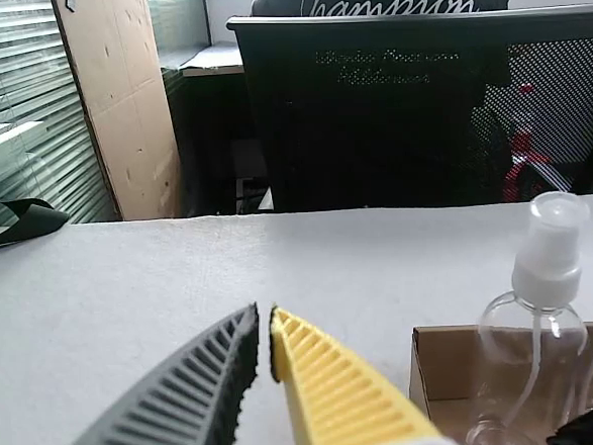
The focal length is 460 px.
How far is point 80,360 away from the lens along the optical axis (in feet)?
1.153

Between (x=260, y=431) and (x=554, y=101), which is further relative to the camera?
(x=554, y=101)

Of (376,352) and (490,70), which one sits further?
(490,70)

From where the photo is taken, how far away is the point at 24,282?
45.1 centimetres

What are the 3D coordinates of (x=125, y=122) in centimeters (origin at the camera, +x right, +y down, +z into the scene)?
(-49.2, -28.7, 131.4)

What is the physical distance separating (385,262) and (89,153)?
97.8cm

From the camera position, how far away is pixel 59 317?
401 mm

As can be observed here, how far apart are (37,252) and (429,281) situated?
1.347 feet

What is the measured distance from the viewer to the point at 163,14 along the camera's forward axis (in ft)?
5.712

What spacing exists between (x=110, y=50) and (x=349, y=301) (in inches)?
44.29

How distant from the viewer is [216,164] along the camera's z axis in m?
2.164

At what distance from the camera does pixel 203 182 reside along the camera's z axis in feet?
6.598

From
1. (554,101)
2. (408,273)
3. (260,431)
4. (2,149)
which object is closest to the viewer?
(260,431)

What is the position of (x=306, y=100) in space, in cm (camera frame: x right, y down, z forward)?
(1.3, -15.6, 58.3)

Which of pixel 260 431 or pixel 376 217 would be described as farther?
pixel 376 217

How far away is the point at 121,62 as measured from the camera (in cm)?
128.1

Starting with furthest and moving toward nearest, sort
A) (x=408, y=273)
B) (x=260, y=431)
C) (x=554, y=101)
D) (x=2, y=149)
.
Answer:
(x=2, y=149) > (x=554, y=101) > (x=408, y=273) > (x=260, y=431)

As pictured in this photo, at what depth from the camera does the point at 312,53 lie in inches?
20.96

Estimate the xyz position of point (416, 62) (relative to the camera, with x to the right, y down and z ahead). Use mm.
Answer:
(139, -185, 530)

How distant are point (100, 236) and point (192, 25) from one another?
6.002 ft

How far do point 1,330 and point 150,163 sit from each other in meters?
1.140

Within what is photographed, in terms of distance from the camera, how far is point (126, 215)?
132.1 cm

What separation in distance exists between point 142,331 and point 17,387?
0.307 feet
